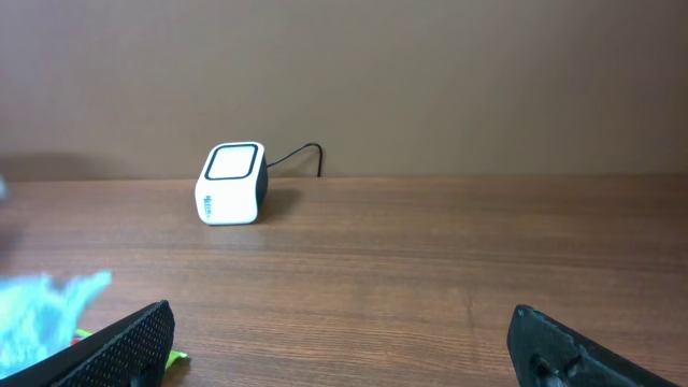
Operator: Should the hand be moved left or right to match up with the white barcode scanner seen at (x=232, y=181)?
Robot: Left, as far as I can tell.
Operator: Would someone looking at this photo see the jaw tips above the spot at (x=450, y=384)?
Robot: Yes.
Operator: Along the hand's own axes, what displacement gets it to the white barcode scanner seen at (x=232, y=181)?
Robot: Shift 6.1 inches left, 4.7 inches down and 15.0 inches forward.
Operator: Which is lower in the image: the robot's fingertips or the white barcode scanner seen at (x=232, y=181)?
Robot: The robot's fingertips are lower in the image.
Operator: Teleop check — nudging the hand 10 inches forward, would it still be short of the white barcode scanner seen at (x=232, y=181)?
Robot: Yes.
